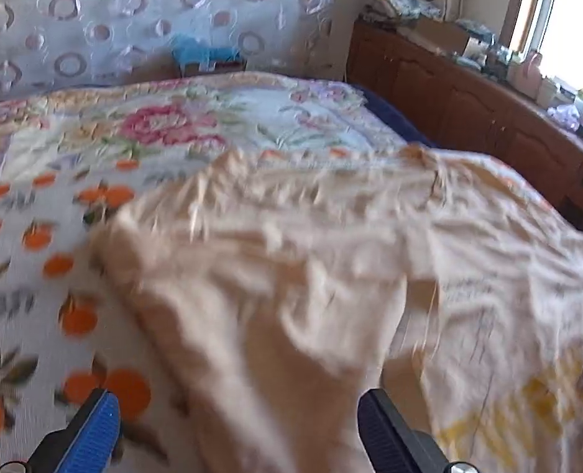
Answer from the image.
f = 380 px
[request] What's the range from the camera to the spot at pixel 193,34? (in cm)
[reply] 171.0 cm
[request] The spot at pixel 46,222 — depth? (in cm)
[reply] 22.9 cm
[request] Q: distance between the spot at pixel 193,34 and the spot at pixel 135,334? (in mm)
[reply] 1918 mm
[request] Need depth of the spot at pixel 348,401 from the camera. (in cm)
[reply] 15.2 cm
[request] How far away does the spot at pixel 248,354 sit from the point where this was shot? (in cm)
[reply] 17.2 cm
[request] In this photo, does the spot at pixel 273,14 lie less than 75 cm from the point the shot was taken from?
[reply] no
